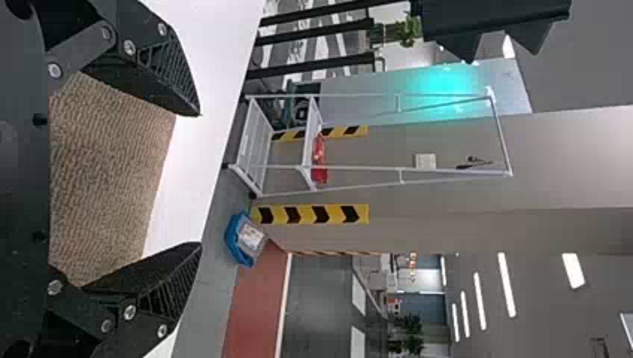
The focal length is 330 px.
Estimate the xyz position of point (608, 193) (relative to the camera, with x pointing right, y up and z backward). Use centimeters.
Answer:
(152.3, -8.2, -170.5)

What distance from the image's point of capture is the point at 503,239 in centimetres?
217.5

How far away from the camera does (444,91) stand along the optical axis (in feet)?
7.73

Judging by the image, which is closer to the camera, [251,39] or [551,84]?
[251,39]

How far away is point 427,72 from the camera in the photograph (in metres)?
2.48

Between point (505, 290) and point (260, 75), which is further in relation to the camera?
point (505, 290)

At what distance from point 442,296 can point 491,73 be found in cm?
1295.1

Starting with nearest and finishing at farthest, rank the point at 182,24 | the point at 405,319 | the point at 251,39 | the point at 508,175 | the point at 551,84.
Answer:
the point at 182,24 → the point at 251,39 → the point at 508,175 → the point at 551,84 → the point at 405,319

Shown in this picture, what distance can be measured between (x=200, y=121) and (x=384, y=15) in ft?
32.93

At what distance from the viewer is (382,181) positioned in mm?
2065

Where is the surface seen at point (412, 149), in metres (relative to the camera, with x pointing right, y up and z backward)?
(0.604, 0.183, -2.141)

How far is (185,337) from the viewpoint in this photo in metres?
1.54

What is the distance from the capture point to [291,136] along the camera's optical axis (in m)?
2.43

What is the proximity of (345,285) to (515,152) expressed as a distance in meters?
4.33

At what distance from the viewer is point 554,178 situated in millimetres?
1813

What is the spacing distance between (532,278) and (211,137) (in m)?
5.30

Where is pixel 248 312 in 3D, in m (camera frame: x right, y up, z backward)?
(-0.492, -0.912, -2.182)

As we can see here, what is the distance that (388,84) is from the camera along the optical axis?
2.50 meters

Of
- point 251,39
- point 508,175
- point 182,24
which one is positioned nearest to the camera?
point 182,24

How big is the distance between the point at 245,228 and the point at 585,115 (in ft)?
7.17

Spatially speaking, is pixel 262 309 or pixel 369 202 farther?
pixel 262 309

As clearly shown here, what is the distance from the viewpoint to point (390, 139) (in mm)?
2224

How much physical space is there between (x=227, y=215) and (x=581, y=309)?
141.09 inches
